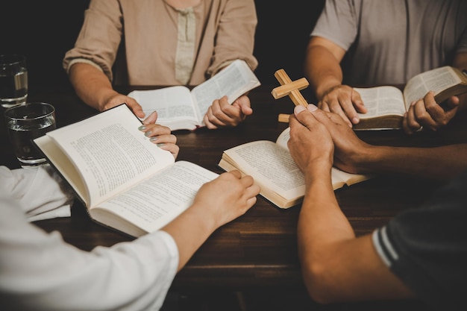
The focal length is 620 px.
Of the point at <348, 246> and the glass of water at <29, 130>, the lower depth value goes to the point at <348, 246>.
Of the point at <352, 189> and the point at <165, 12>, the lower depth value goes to the point at <352, 189>.
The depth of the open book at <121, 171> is 90.1 cm.
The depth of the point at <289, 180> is 94.7 cm.
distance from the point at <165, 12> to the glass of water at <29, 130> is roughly 57.9 cm
